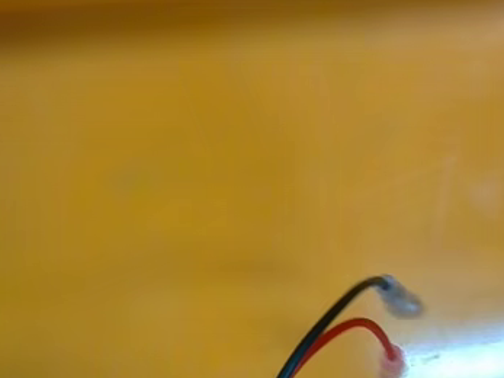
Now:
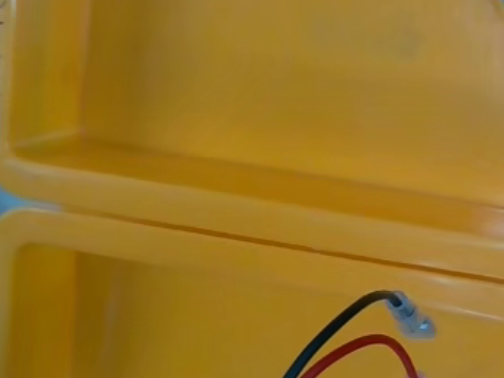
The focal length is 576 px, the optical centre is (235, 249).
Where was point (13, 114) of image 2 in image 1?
out of view
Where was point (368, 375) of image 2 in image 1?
[194, 202]
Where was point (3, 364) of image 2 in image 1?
out of view
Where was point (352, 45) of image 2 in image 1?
out of view
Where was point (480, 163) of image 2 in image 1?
out of view
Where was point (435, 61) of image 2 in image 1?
out of view
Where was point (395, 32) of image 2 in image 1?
out of view
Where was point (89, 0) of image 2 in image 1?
out of view
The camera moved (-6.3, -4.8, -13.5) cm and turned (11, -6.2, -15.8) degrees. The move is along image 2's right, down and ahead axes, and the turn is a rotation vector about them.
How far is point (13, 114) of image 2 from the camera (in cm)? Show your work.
Match in image 1: out of view, so can't triangulate
Estimated depth ≈ 21.8 cm
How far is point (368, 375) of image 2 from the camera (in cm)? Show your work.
Match in image 1: (194, 202)
Lens distortion: small
With the camera's turn undone = (194, 202) rotated by (-11, 6.2, 15.8) degrees = (255, 311)
Parallax in x = 255 − 368 = -113 px
Pixels from centre = 255 − 235 = 20 px
Depth = (focal length × move right − pixels from centre × move ahead) / parallax = (576 × (-6.3) − 20 × (-13.5)) / (-113) = (-3628.8 − (-270)) / (-113) = -3358.8 / (-113) = 29.7 cm
